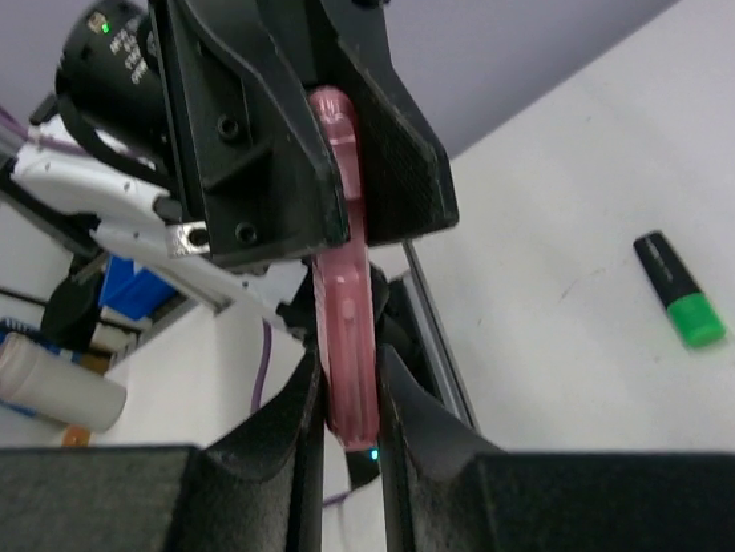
Q1. Tell me the distance between the camera and the point at (27,278). Report lengths in m.
A1. About 2.647 metres.

Q2. From the camera's point of view, is the point at (148,76) or the point at (508,311) farther away?
A2. The point at (508,311).

Q3. Looking at this photo, what's the depth of the point at (81,269) (m)?
A3. About 1.410 metres.

Q4. What's the range from the camera to the point at (16,144) (m)?
A4. About 0.586 metres.

